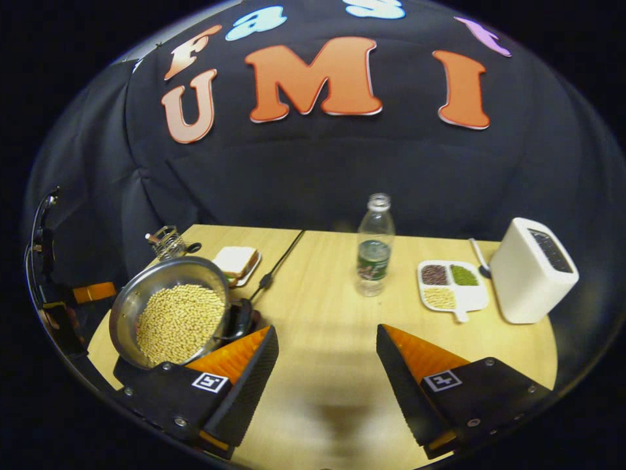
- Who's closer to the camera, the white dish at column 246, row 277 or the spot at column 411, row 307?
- The spot at column 411, row 307
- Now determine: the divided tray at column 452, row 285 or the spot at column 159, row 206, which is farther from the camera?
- The spot at column 159, row 206
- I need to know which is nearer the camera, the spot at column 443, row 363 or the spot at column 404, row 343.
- The spot at column 443, row 363
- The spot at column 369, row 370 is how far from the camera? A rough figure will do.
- Approx. 0.26 meters
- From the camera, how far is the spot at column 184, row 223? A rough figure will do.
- Approx. 0.76 meters
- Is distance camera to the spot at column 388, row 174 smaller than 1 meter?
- Yes
